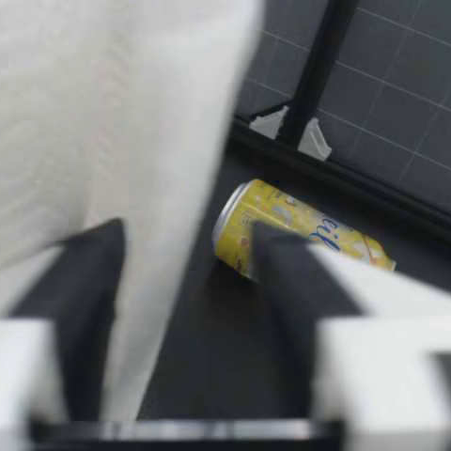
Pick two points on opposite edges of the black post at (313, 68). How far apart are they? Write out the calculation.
Actual span ≈ 2.3 cm
Endpoints: (305, 65), (329, 74)
Span in pixels = √((329 - 305)² + (74 - 65)²) = 26 px
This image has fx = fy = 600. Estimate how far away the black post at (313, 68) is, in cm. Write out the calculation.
Distance = focal length · actual span / span in pixels = 600 · 2.3 / 26 = 53.1 cm
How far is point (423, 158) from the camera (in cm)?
54.5
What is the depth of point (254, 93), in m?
0.57
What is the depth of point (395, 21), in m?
0.49
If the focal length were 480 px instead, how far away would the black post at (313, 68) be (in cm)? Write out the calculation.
Distance = focal length · actual span / span in pixels = 480 · 2.3 / 26 = 42.5 cm
